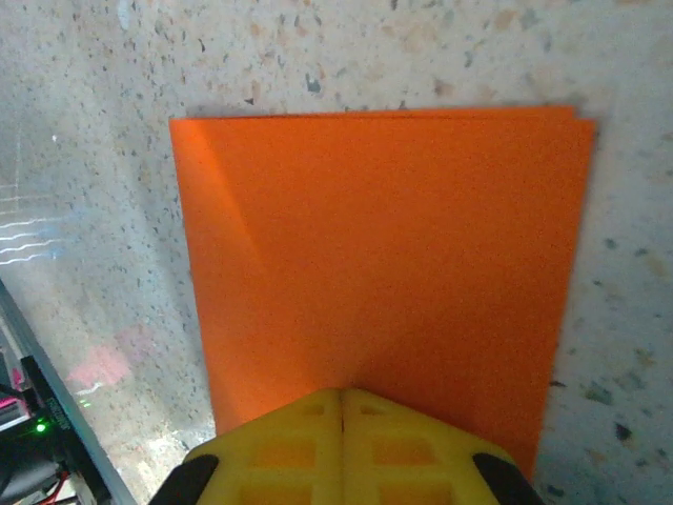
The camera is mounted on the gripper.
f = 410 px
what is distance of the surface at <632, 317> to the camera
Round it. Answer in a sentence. The surface at <632, 317> appears at a camera distance of 5 cm.
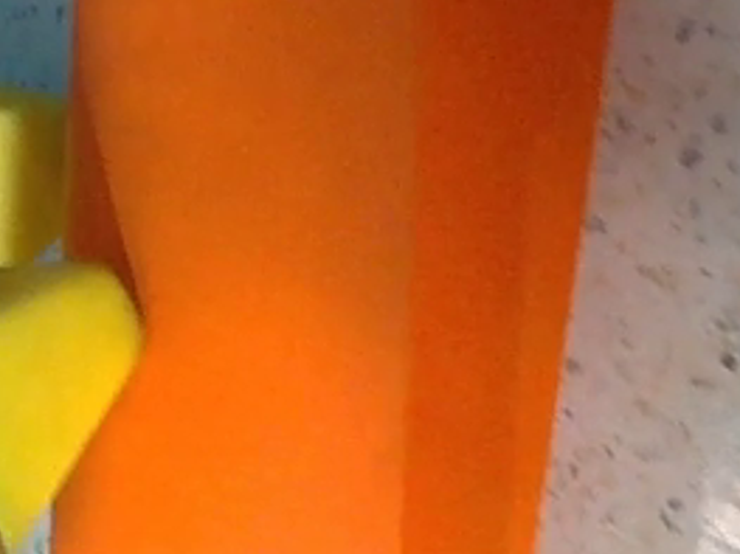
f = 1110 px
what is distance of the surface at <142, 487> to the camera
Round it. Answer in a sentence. The surface at <142, 487> appears at a camera distance of 17 cm.
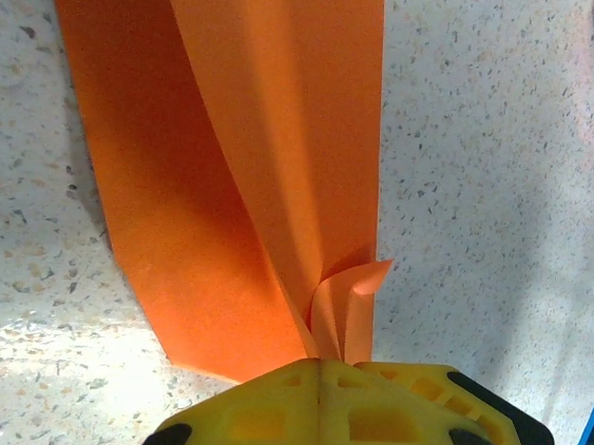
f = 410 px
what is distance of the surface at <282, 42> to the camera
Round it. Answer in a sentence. The surface at <282, 42> appears at a camera distance of 12 cm.
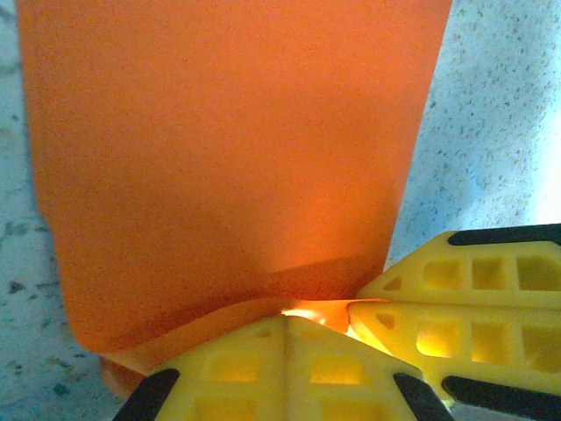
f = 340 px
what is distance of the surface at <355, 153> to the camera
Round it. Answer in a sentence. The surface at <355, 153> appears at a camera distance of 10 cm.
